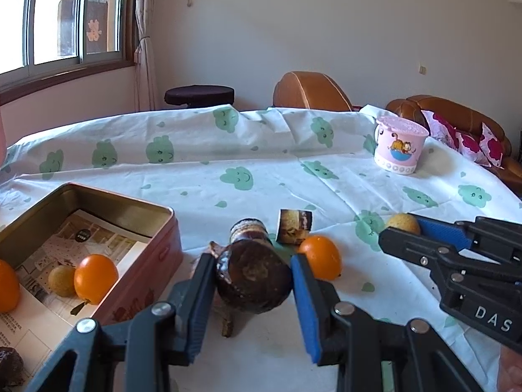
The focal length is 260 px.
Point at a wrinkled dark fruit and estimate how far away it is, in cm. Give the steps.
Location: (254, 280)
Opposite edges: (224, 249), (277, 306)
Span in pixels = √((277 - 224)² + (306 - 249)²) = 78 px
Actual span ≈ 3.4 cm
Depth = focal length · actual span / span in pixels = 260 · 3.4 / 78 = 11.3 cm
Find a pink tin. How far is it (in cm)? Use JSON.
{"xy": [401, 138], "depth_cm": 37.3}
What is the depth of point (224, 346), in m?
0.147
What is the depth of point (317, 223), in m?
0.266
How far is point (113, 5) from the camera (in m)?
1.492
